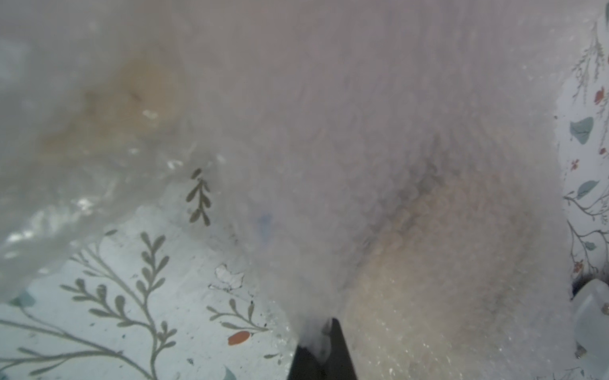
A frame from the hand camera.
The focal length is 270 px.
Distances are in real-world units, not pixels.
Q: Judging from the image, how far is point column 21, row 269 from point column 605, row 260?
A: Approximately 47.2cm
Q: What distance separates point column 46, row 301 from the camera?
A: Approximately 10.6cm
Q: ok so point column 605, row 260 and point column 156, row 375, which one is further away from the camera in this shot
A: Point column 605, row 260
Q: How far is point column 21, row 269 from where the picture was taken?
A: Approximately 9.9cm
Q: So how far away from us is point column 589, row 369 in this picture?
A: Approximately 24.7cm
